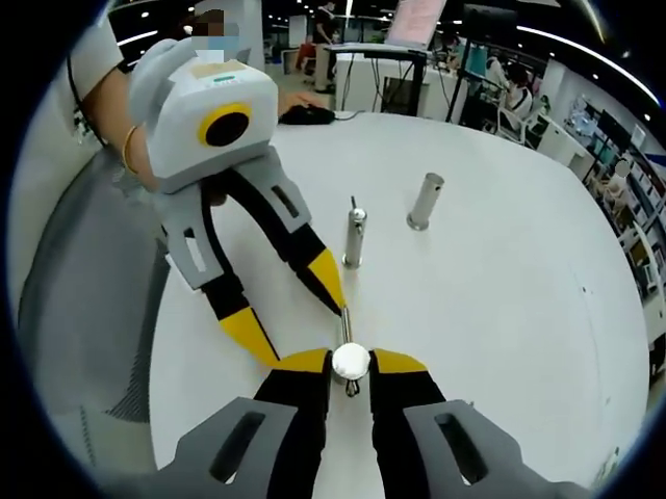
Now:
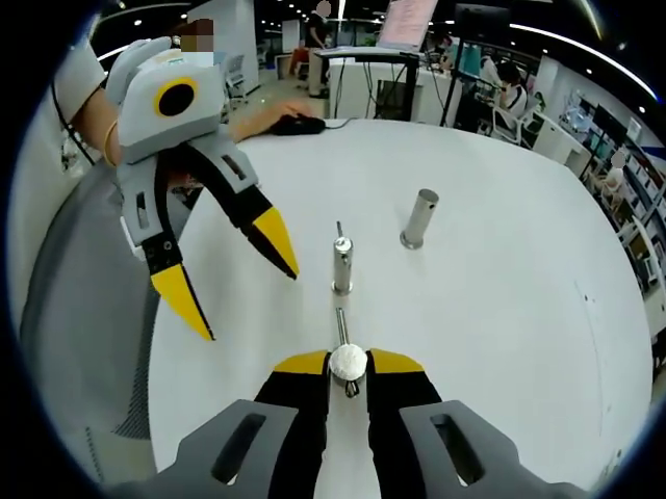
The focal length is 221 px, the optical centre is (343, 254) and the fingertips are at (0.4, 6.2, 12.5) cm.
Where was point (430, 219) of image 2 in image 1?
[436, 201]
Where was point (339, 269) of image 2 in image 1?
[352, 240]
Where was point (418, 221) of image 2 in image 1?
[425, 203]
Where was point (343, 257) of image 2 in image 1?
[357, 226]
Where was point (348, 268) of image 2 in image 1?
[360, 239]
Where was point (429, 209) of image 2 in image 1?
[435, 191]
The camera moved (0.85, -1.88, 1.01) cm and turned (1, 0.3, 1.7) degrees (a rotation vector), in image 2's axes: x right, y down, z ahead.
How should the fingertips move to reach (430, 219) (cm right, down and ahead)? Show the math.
In image 1: (436, 201)
Lens distortion: too large to triangulate
Depth by eye ≈ 19.4 cm
Right of the camera ≈ 8.2 cm
Down from the camera ≈ -3.3 cm
From the fingertips = (right, down, depth) - fingertips = (8.2, -3.3, 19.4) - (0.4, 6.2, 12.5) = (7.8, -9.5, 6.9) cm
If I closed now, would that point be between the fingertips? no
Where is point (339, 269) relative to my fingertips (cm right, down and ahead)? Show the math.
In image 1: (352, 240)
Lens distortion: small
With the camera's turn undone = (352, 240) rotated by (-1, -0.3, -1.7) degrees = (350, 244)
Parallax in y = 244 - 269 = -25 px
Pixels from centre = 244 - 254 = -10 px
Depth = (focal length × move down - pixels from centre × move ahead) / parallax = (221 × (-1.88) - (-10) × 1.01) / (-25) = (-415.48 - (-10.1)) / (-25) = -405.38 / (-25) = 16.2 cm
Right of the camera = (x - centre x) × depth / focal length = (339 - 343) × 16.2 / 221 = -0.3 cm
Down from the camera = (y - centre y) × depth / focal length = (269 - 254) × 16.2 / 221 = 1.1 cm
From the fingertips = (right, down, depth) - fingertips = (-0.3, 1.1, 16.2) - (0.4, 6.2, 12.5) = (-0.7, -5.1, 3.7) cm
If I closed now, would that point be between the fingertips? no
